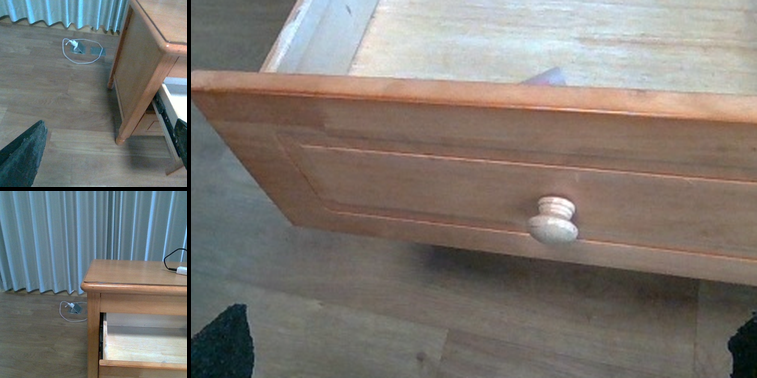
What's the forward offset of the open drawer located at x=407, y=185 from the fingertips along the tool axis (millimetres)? Still 204 millimetres.
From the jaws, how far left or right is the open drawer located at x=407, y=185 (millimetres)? Around 24 millimetres left.
